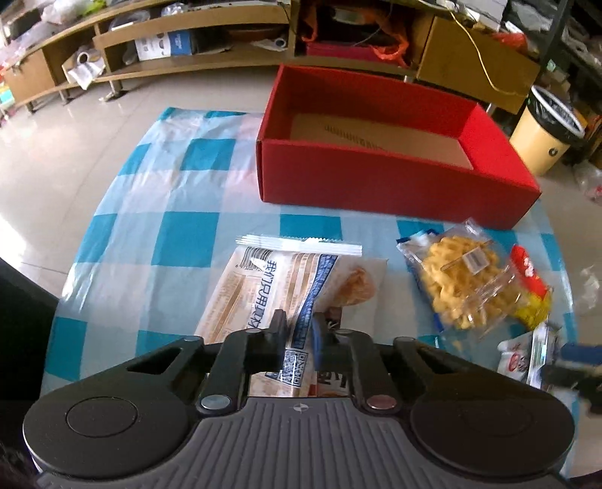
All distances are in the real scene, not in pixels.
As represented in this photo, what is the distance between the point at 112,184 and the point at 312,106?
266 mm

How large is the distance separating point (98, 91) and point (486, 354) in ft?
4.910

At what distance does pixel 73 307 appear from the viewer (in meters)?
0.189

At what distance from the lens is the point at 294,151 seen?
0.202 m

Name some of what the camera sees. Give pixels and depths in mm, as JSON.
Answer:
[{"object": "empty red box", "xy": [376, 188], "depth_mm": 229}]

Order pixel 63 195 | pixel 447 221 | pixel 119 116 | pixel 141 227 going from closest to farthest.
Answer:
pixel 141 227 < pixel 447 221 < pixel 63 195 < pixel 119 116

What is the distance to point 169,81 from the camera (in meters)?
0.848

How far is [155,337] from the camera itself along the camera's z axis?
0.187m

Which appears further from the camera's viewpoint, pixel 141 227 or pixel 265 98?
pixel 265 98

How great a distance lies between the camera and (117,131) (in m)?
0.711

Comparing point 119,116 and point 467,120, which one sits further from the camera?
point 119,116

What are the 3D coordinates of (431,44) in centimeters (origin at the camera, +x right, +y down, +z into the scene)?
(38.5, -61.8, 59.1)

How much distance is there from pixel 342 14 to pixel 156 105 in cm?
67.9

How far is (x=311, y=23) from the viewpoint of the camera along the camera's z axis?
2.023 feet

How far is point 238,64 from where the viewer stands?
0.717m

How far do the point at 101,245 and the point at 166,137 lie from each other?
6.24 inches

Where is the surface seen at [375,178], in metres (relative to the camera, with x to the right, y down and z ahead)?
(0.061, -0.062, 0.220)

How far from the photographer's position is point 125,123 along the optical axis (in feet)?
2.390
